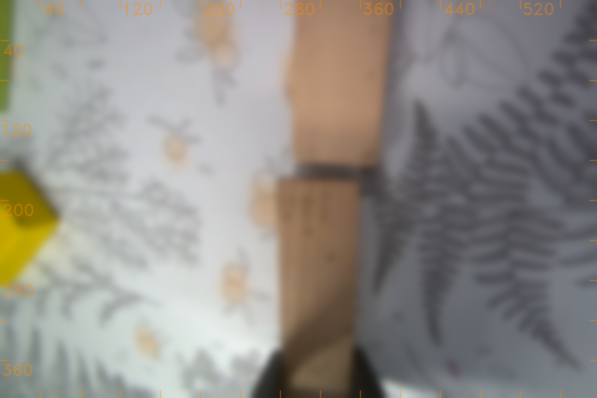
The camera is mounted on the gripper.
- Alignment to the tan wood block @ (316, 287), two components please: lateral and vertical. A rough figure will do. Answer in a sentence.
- Getting the TCP in line with the tan wood block @ (316, 287) takes 0 cm right and 3 cm up.
